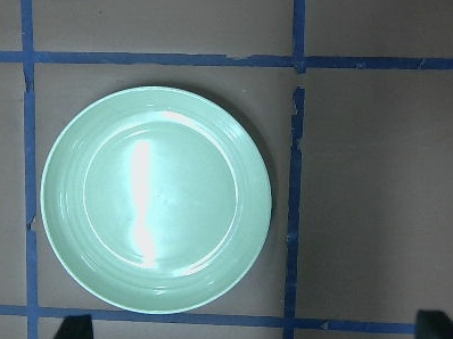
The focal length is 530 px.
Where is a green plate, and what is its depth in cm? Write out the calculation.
Position in the image: (154, 197)
Edge pixels: (41, 200), (271, 200)
Size in the image = 271 − 41 = 230 px
True size ≈ 20.7 cm
Depth = focal length × true size / size in the image = 530 × 20.7 / 230 = 47.7 cm
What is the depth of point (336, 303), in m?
0.489
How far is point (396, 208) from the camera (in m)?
0.475
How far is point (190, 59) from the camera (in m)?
0.468
